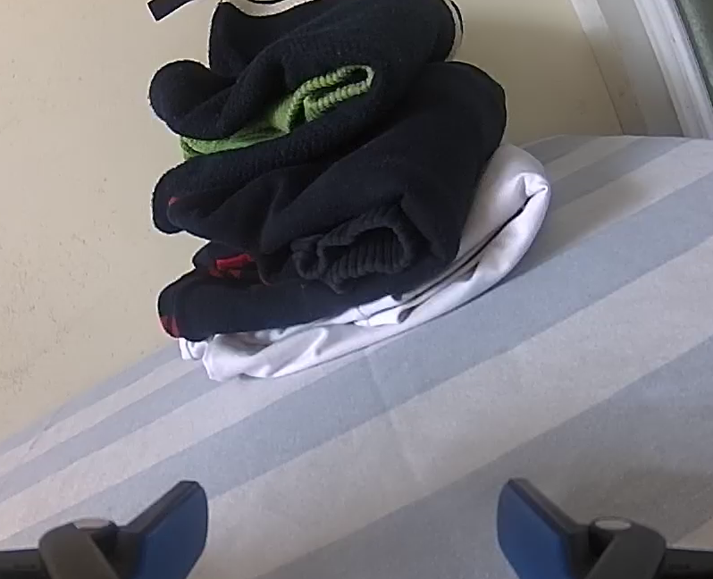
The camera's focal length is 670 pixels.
what is distance between the surface at (570, 15) and the surface at (539, 53)
A: 1.0 inches B: 3.0 inches C: 1.7 inches D: 0.6 inches
C

Need depth of the surface at (627, 13) from the camera.
A: 40.3 inches B: 8.9 inches C: 18.9 inches
C

How far would I have to move to get from the surface at (95, 301) to the surface at (22, 90) in a straight line?
A: 3.8 inches B: 6.7 inches
B

Can you tell how far the surface at (539, 53) is from the camera?
A: 40.8 inches B: 19.4 inches
B

